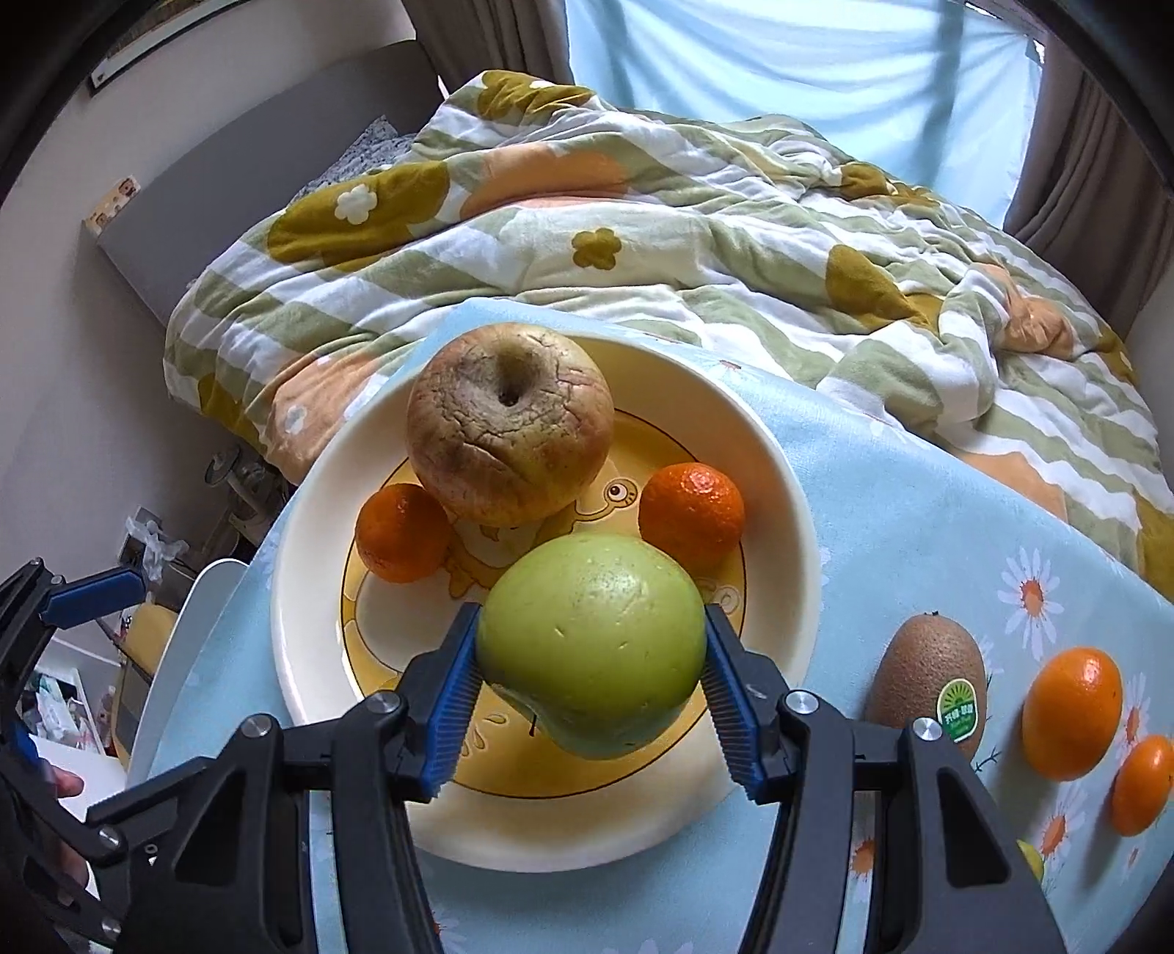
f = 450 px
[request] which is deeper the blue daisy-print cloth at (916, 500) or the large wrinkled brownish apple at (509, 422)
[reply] The blue daisy-print cloth
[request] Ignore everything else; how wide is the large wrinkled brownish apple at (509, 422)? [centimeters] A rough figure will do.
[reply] 7 cm
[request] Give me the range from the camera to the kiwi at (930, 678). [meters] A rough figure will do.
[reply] 0.10 m
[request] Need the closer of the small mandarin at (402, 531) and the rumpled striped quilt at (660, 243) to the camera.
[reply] The small mandarin
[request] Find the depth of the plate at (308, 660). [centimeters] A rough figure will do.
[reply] 14 cm
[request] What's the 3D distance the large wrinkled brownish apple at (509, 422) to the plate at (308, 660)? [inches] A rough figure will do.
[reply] 5 in
